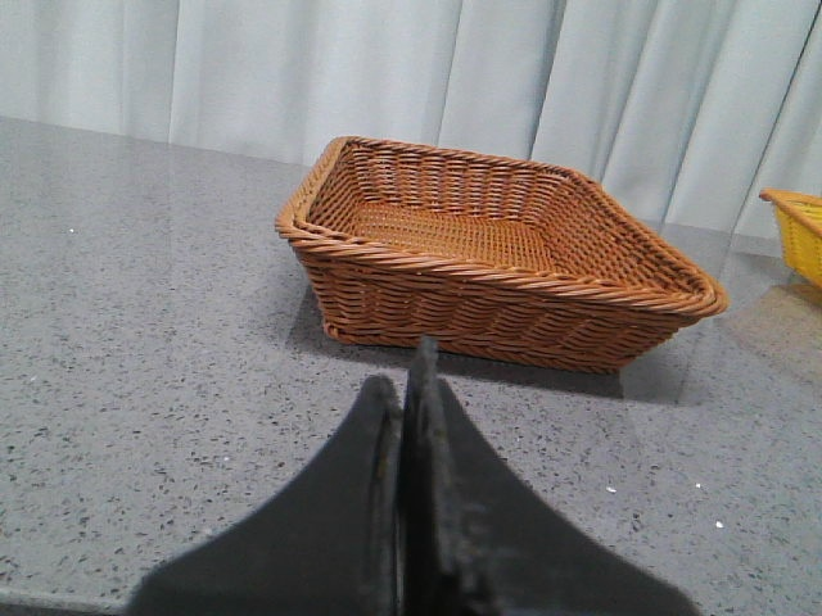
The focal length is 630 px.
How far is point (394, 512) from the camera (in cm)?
8.8
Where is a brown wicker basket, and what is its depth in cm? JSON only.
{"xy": [488, 309], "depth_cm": 32.6}
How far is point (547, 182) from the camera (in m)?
0.616
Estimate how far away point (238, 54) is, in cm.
72.2
